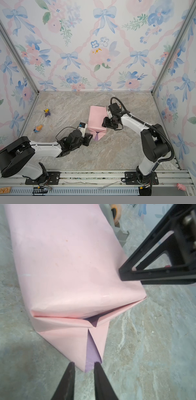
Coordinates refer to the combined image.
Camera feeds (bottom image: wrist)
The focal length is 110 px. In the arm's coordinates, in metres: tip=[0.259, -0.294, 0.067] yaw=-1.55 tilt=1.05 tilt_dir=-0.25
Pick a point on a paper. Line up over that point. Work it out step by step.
Paper: pixel (67, 263)
Spot straight below the gripper: (67, 367)
Offset right in the image: about -0.030 m
Offset up in the image: about 0.079 m
Image right, in the arm's axes = (cos(yaw), sin(yaw)) = (cos(-1.55), sin(-1.55)) = (0.021, -1.000)
Image up, in the arm's axes = (-sin(yaw), cos(yaw)) = (1.000, 0.021)
Move = offset right * image right + offset up * image up = -0.030 * (0.021, -1.000) + 0.079 * (1.000, 0.021) = (0.078, 0.032) m
Goal = tip + move = (0.259, -0.294) + (0.078, 0.032) = (0.337, -0.262) m
Distance to move = sqrt(0.078^2 + 0.032^2) = 0.084 m
Lined up before moving (within 0.02 m)? 0.084 >= 0.02, so no
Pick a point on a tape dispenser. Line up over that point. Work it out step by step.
Tape dispenser: pixel (116, 212)
Spot straight below the gripper: (67, 367)
Offset right in the image: about 0.085 m
Offset up in the image: about 0.324 m
Image right, in the arm's axes = (cos(yaw), sin(yaw)) = (cos(-1.55), sin(-1.55)) = (0.021, -1.000)
Image up, in the arm's axes = (-sin(yaw), cos(yaw)) = (1.000, 0.021)
Move = offset right * image right + offset up * image up = 0.085 * (0.021, -1.000) + 0.324 * (1.000, 0.021) = (0.326, -0.078) m
Goal = tip + move = (0.259, -0.294) + (0.326, -0.078) = (0.585, -0.372) m
Distance to move = sqrt(0.326^2 + (-0.078)^2) = 0.335 m
Lined up before moving (within 0.02 m)? 0.335 >= 0.02, so no
